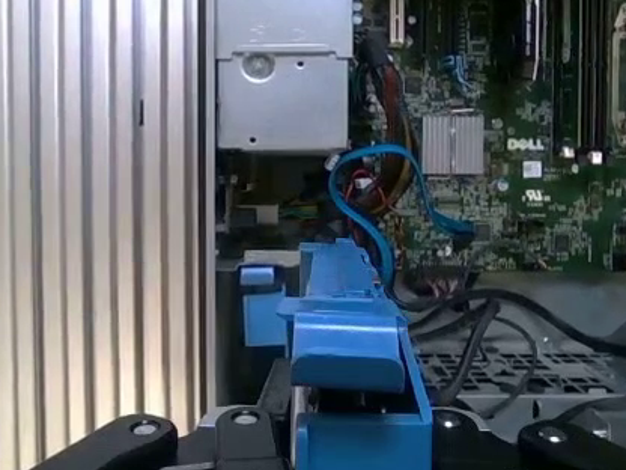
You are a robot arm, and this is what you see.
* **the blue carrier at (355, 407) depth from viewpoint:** 11.9 cm
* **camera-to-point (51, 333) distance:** 45.3 cm
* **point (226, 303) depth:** 31.1 cm
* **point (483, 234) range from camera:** 44.2 cm
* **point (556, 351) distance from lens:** 45.8 cm
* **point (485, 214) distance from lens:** 44.0 cm
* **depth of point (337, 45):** 28.1 cm
